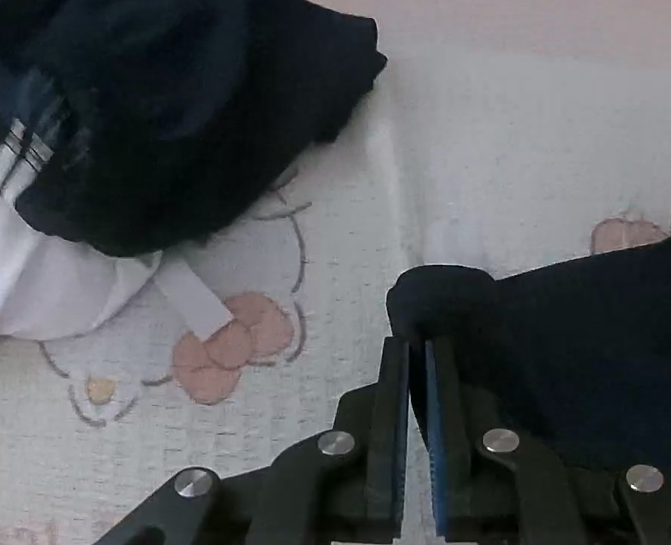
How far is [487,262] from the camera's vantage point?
0.184 meters

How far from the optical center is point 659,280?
158 mm

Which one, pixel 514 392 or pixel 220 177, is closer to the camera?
pixel 514 392

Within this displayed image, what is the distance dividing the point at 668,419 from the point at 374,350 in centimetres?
11.7

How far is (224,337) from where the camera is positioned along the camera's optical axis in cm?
17.5

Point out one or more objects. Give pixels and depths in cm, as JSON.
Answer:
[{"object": "dark navy fabric garment", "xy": [633, 357], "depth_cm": 14.7}]

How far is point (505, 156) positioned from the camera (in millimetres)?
211

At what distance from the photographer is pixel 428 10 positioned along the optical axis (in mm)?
269

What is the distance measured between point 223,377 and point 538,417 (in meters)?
0.113

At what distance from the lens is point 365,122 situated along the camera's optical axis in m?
0.223

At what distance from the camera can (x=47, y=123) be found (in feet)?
0.470

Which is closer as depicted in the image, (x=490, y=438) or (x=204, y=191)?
(x=490, y=438)

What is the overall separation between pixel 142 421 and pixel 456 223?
6.01 inches

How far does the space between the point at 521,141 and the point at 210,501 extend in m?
0.214

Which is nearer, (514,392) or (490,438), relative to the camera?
(490,438)

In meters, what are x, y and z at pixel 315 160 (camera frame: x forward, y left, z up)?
(0.213, 0.010, 0.052)

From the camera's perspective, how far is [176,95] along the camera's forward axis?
0.160 meters

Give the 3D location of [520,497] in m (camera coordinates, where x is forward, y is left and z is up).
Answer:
(0.062, -0.027, -0.036)
